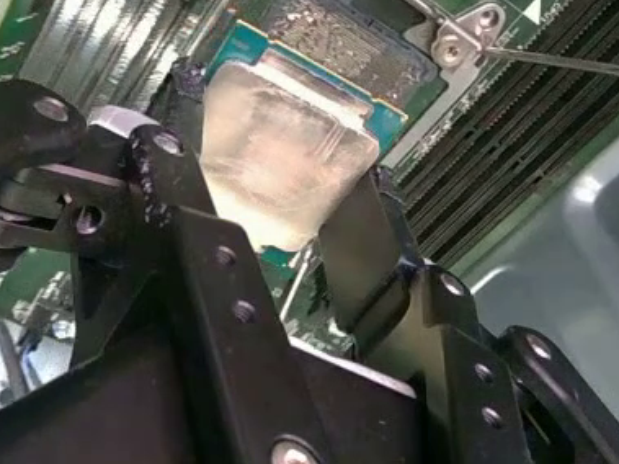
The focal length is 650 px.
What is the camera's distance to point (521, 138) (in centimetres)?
21.0

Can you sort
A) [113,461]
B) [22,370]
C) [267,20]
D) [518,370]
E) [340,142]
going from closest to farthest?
[113,461], [518,370], [340,142], [267,20], [22,370]

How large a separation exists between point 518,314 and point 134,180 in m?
0.156

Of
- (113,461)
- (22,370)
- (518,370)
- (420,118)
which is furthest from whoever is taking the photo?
(22,370)

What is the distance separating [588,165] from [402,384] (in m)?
0.151

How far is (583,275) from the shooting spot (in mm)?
207

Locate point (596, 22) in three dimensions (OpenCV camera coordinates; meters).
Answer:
(0.081, -0.059, 0.189)

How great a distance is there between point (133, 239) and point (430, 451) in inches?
2.02

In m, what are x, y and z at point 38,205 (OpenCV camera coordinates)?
(-0.042, -0.004, 0.097)

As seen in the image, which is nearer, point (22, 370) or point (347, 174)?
point (347, 174)

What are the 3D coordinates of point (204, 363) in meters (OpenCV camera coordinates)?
(-0.011, 0.014, 0.070)

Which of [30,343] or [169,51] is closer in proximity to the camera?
[169,51]

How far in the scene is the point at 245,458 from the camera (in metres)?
0.061

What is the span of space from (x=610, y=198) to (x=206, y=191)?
0.512ft

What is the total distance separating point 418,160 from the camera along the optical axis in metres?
0.213

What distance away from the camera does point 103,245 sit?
104 mm

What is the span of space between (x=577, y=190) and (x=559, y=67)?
0.047 metres

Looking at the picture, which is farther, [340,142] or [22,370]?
[22,370]

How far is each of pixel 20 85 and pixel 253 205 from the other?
6.5 cm

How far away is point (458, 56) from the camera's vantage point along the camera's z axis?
0.185 metres

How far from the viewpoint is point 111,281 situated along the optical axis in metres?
0.103

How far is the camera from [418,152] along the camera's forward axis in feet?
0.694

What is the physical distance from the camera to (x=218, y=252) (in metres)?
0.086
